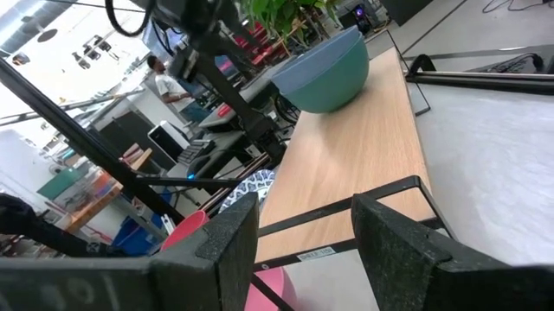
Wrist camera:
1. which of the green bowl at 333,82 and pixel 526,253 does the camera see from farther away
Answer in JSON.
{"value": "green bowl at 333,82"}
2. which of pixel 4,100 and pixel 429,95 does the camera see from farther away
Answer in JSON.
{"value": "pixel 4,100"}
3. which of pixel 327,124 and pixel 213,257 does the camera see from farther away
Answer in JSON.
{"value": "pixel 327,124"}
4. which of pixel 415,19 and pixel 506,253 does the camera see from farther away
Answer in JSON.
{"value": "pixel 415,19"}
5. Estimate the distance that separates pixel 526,253 and the green bowl at 333,82. In centimeters, please. No need to be exact. Answer in JSON.
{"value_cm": 32}
6. Length of the straight line joining pixel 429,95 and pixel 4,100? In centimeters, please. No need to be exact. Answer in JSON.
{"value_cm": 475}
7. Measure pixel 415,19 to pixel 506,253, straight line. In centimeters, please. No need to be exact. Answer in JSON.
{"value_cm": 453}
